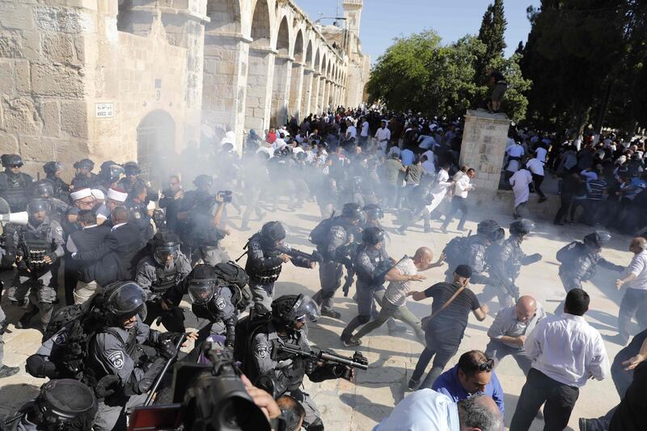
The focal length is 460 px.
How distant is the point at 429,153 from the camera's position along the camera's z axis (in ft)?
37.2

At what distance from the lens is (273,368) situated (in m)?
2.94

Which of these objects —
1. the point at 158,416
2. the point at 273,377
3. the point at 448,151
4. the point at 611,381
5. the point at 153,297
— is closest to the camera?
the point at 158,416

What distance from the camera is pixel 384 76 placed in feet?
72.4

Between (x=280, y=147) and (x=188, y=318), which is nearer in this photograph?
(x=188, y=318)

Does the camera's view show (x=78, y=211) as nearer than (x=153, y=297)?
No

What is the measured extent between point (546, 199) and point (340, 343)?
29.1 feet

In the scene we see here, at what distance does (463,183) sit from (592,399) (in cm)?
531

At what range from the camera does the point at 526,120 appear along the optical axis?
28391 mm

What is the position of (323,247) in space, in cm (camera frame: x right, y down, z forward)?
(0, 38, 559)

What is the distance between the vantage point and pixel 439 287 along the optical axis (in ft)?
13.8

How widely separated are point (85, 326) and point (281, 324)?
47.1 inches

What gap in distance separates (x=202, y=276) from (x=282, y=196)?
806 cm

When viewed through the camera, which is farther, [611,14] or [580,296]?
[611,14]

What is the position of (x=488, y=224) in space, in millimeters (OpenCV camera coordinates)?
(1995, 107, 5531)

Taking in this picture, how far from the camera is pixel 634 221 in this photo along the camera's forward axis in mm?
10930

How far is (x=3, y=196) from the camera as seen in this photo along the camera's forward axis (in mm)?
5520

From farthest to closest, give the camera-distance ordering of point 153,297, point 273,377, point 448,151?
point 448,151
point 153,297
point 273,377

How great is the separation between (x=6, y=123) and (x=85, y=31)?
1899 mm

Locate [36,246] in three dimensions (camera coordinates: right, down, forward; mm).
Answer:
(-2807, 301, 4488)

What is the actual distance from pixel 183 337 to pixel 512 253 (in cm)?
409

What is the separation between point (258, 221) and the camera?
9.36 metres

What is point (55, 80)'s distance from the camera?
6707 millimetres
